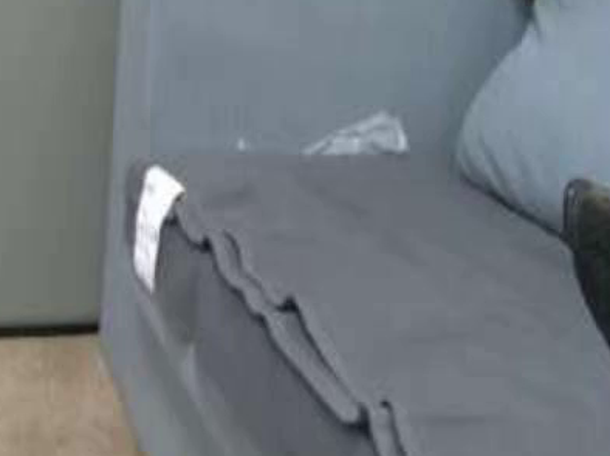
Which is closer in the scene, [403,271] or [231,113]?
[403,271]

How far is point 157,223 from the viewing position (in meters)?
0.72

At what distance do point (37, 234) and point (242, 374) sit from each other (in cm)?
63.4

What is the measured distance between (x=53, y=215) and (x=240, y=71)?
13.48 inches

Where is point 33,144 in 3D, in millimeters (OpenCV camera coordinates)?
(-392, -91, 1041)

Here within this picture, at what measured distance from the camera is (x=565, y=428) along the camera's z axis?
46.0 cm

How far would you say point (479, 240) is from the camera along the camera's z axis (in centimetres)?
75.8

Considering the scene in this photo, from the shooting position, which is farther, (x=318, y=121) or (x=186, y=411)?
(x=318, y=121)

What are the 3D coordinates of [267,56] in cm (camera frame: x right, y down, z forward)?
(-5.2, -16.5, 96.8)

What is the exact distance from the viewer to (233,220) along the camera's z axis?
668mm

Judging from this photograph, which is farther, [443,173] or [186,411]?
[443,173]

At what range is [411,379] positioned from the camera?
0.47 m

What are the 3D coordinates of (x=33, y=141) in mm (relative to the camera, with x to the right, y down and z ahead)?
(-391, -94, 1040)

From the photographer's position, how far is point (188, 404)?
0.72 meters

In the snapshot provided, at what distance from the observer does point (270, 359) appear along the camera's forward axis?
0.52 metres

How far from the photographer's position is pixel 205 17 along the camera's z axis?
3.031ft

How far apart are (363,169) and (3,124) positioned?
50.1 centimetres

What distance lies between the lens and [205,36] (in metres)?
0.93

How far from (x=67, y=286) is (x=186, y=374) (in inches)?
20.59

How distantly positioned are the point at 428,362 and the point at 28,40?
734mm

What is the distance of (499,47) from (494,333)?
64.7cm
